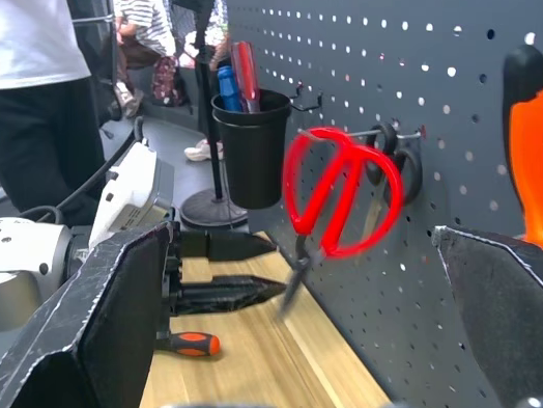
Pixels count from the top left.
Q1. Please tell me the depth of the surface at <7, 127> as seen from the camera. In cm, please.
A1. 95.1

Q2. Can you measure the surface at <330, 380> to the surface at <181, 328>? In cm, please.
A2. 18.5

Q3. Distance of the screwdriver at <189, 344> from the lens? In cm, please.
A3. 45.4

